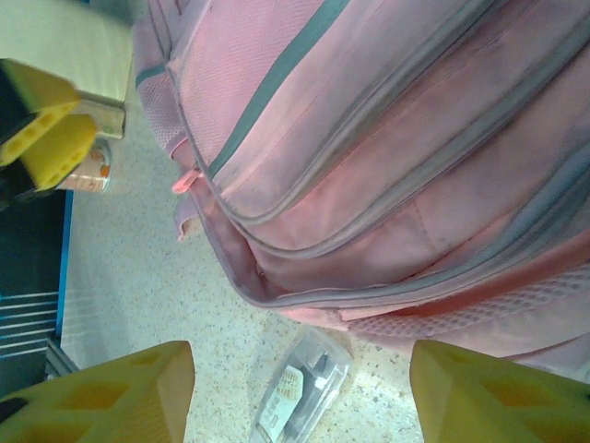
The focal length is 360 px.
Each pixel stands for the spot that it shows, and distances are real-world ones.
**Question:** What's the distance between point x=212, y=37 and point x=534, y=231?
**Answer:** 20.9 centimetres

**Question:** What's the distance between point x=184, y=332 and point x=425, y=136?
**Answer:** 33.5 centimetres

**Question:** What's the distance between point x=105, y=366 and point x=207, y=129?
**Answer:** 18.5 centimetres

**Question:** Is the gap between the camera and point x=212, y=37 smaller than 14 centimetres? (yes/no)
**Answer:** No

